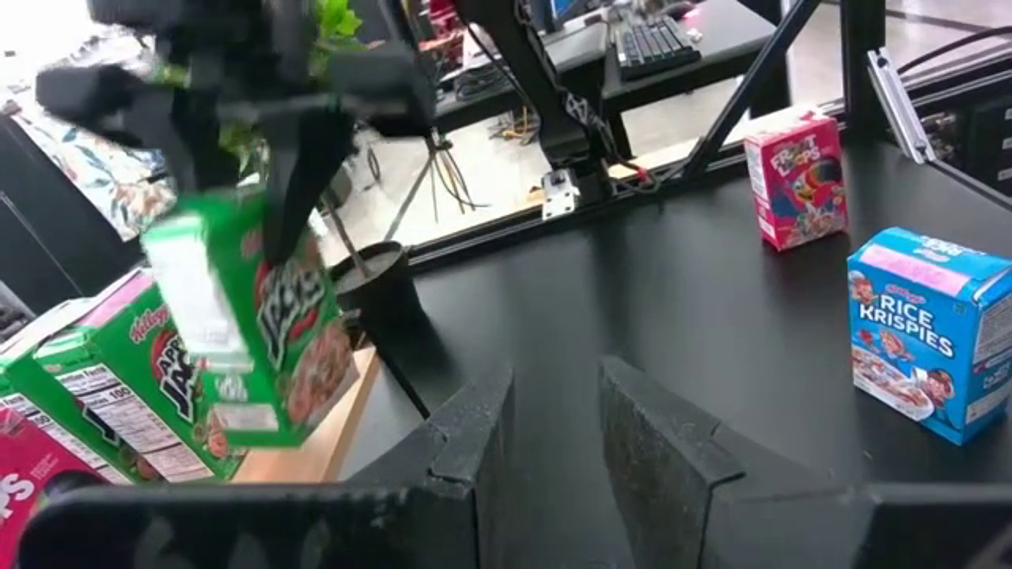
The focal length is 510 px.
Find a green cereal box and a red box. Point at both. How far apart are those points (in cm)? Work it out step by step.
Green cereal box: pixel (255, 310), depth ≈ 24.9 cm
Red box: pixel (792, 150), depth ≈ 48.3 cm
Offset in the image plane ≈ 41.8 cm
Depth offset = 48.3 - 24.9 = 23.4 cm
Total distance = sqrt(offset in the image plane^2 + depth offset^2) = sqrt(41.8^2 + 23.4^2) = 47.9 cm
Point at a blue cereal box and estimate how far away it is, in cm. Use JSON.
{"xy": [928, 285], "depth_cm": 27.7}
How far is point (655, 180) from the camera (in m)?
0.73
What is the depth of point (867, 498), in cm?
3.7
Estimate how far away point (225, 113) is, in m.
0.26
